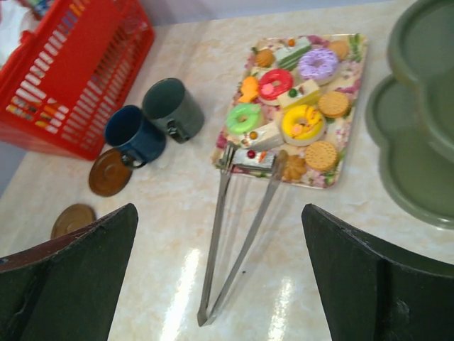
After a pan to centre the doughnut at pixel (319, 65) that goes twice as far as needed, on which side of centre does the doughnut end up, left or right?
left
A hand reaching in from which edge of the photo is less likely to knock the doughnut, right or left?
left
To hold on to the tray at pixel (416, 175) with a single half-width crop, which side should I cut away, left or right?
left
